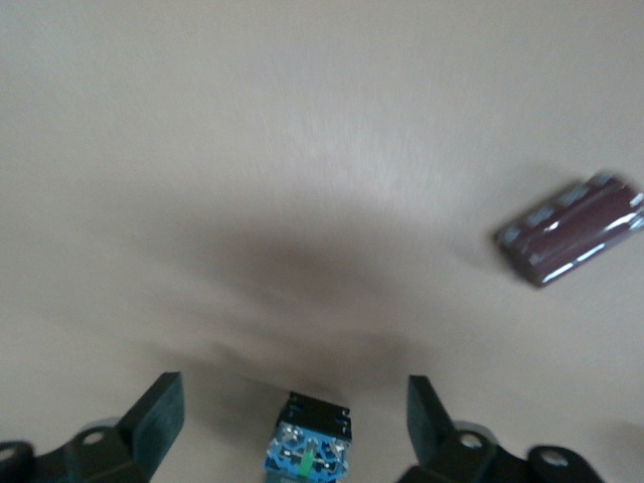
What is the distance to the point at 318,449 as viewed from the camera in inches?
6.84

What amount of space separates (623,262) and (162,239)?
22.4 centimetres

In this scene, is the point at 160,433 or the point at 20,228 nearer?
the point at 160,433

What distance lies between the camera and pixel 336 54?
0.18m

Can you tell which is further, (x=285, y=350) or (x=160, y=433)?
(x=285, y=350)

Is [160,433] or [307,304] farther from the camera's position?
[307,304]

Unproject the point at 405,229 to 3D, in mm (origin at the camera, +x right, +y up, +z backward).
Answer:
(39, 6, -187)

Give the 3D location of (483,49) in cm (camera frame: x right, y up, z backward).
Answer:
(7.3, 8.8, -17.6)

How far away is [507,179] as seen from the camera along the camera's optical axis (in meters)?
0.18

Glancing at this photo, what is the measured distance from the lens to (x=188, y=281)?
0.639 ft

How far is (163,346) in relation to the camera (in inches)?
7.85

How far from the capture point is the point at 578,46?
0.572 ft

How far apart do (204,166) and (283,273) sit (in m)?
0.06

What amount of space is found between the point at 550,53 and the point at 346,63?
9.3 cm

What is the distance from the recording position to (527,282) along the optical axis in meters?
0.17

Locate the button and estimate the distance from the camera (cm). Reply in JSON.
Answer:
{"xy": [310, 444], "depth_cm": 17.4}

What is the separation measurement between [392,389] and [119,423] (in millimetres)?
127

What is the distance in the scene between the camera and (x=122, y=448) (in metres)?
0.10
